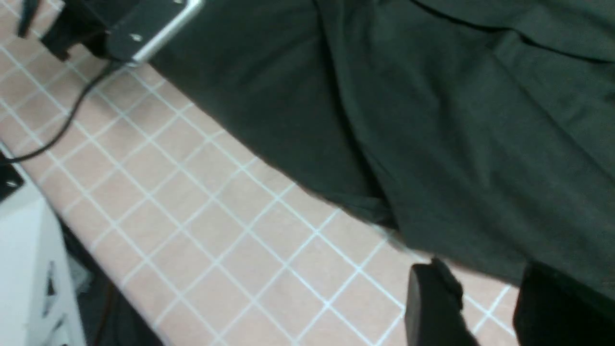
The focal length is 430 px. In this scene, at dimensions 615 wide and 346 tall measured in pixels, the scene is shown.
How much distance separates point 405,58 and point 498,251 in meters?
0.217

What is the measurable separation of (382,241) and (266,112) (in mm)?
176

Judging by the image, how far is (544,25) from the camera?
460mm

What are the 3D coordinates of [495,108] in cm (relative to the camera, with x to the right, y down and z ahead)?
(17.3, -7.0, 42.4)

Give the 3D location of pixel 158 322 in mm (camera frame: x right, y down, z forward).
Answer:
(-133, 120, 371)

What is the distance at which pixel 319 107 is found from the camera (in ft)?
1.458

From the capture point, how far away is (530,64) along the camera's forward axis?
17.53 inches

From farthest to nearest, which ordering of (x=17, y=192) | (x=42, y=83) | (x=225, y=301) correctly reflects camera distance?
(x=42, y=83), (x=17, y=192), (x=225, y=301)

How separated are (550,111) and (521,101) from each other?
0.091ft

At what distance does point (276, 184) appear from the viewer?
41.5cm

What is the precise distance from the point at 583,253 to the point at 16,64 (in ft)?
2.022

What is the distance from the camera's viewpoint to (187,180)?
1.392 ft

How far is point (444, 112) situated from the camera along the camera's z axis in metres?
0.426

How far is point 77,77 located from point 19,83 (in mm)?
69

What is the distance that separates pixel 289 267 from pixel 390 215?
0.101m

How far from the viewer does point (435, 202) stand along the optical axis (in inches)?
15.29

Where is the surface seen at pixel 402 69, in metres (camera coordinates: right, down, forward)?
(0.089, -0.116, 0.453)

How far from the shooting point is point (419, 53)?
460mm

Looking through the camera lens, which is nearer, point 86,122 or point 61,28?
point 61,28

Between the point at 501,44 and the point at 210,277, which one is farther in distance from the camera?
the point at 501,44

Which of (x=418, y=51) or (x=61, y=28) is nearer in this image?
(x=61, y=28)

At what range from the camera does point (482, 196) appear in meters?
0.389

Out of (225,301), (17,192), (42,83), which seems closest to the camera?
(225,301)
